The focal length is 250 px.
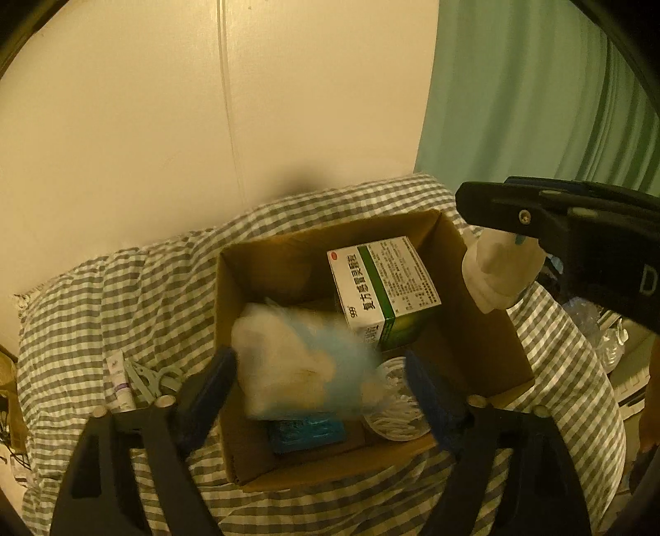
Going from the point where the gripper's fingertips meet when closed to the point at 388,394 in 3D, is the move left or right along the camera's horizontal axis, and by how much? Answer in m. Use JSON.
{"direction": "right", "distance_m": 0.047}

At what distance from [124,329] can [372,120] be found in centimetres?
46.0

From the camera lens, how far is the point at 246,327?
0.575 feet

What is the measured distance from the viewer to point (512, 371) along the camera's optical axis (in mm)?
143

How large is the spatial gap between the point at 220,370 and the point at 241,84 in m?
0.306

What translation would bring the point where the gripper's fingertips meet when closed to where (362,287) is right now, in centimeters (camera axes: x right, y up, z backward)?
(3.1, 3.0, -5.4)

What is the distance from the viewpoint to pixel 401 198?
0.358 metres

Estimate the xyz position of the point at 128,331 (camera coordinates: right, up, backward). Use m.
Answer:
(-0.248, -0.066, -0.256)

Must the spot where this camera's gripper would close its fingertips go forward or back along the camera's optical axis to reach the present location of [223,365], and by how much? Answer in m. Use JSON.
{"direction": "back", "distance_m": 0.036}

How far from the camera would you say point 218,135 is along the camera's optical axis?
263 millimetres

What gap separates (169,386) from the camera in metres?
0.226

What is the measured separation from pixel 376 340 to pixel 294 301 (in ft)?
0.355

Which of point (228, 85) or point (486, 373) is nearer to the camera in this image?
point (486, 373)

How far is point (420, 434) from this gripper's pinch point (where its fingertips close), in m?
0.094

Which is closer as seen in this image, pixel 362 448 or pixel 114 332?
pixel 362 448

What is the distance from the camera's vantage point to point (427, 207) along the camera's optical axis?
349 mm

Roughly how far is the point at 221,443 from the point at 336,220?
27.9 cm

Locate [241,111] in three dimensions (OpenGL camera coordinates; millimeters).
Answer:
(-97, 209, -253)

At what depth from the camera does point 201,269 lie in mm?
288

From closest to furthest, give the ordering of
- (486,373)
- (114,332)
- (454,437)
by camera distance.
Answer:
(454,437)
(486,373)
(114,332)

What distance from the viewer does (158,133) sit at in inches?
8.81

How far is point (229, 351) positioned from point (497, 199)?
0.120 metres

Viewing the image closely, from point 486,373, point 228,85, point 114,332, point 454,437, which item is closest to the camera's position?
point 454,437

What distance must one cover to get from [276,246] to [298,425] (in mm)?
149

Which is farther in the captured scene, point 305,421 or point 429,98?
point 429,98

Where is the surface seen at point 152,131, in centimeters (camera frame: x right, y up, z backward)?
(-20.4, 18.2, -21.8)

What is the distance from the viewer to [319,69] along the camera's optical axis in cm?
24.1
